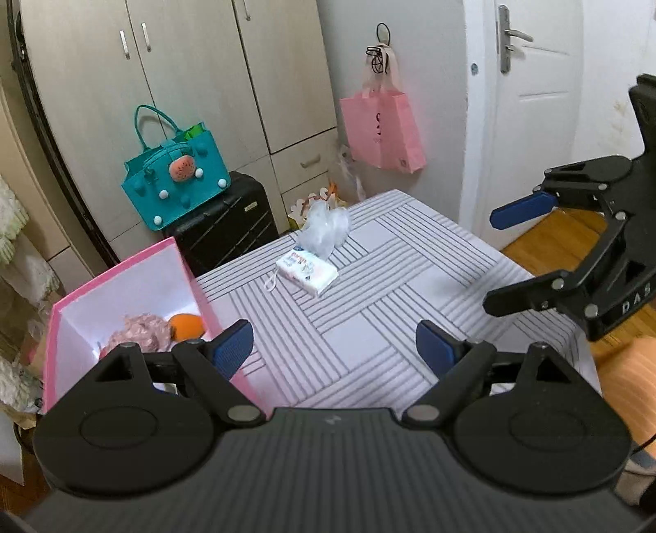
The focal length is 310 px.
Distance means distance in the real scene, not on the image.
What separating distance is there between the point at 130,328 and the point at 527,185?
1.39 meters

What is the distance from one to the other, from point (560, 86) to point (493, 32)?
1.931 ft

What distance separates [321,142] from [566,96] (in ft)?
3.83

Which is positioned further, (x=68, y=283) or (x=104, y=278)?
(x=68, y=283)

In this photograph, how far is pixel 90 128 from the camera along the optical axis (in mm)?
666

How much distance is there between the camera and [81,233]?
3.058ft

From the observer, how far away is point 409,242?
1.448ft

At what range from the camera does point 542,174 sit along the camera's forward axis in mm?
1128

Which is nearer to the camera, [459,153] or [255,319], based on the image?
[255,319]

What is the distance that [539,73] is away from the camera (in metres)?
0.78

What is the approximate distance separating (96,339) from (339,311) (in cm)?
35.0

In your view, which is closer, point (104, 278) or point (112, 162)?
point (104, 278)

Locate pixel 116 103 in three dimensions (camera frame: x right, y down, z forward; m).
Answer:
(-0.662, -0.461, 0.690)

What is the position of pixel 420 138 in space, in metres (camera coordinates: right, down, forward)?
(0.290, -0.370, 0.920)

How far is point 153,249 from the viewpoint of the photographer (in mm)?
332

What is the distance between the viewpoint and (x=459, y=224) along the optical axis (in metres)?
0.98

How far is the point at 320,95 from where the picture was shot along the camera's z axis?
1.16m

